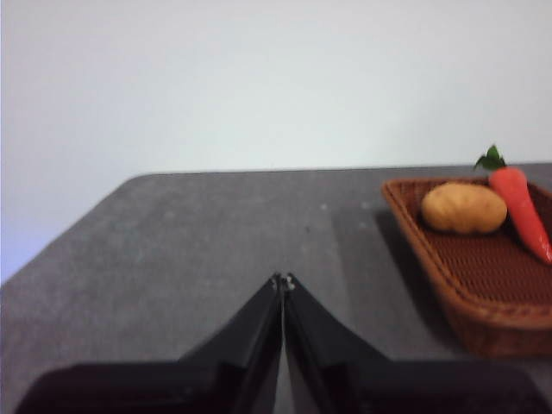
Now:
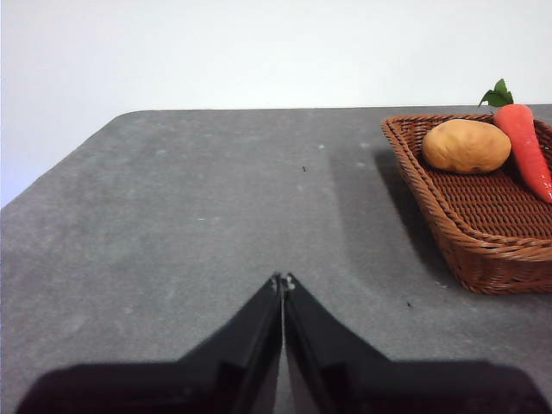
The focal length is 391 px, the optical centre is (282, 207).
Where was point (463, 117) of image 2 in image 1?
[459, 181]
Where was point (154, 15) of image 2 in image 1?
[167, 88]
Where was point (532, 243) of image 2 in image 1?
[530, 311]
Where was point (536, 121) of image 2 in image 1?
[529, 184]
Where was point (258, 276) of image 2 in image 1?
hidden
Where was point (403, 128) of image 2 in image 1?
[401, 191]
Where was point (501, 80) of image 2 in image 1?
[493, 147]
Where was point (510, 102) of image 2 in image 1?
[503, 166]
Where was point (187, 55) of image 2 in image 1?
[196, 123]
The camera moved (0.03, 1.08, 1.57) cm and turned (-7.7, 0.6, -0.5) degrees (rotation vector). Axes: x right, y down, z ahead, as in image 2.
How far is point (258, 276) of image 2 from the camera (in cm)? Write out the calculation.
Match in image 1: hidden, so can't triangulate
Depth ≈ 33.1 cm
